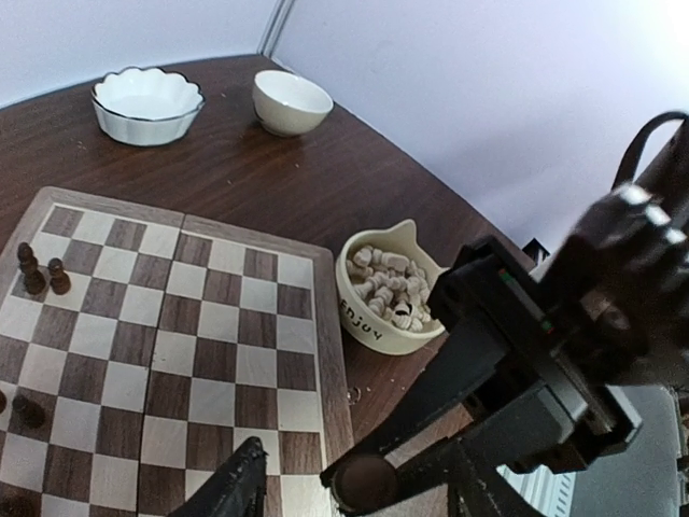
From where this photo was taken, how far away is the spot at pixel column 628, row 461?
Around 39.1 centimetres.
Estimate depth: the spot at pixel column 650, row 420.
Around 49.5 centimetres.
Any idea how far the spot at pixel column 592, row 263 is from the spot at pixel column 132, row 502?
Around 23.2 centimetres.
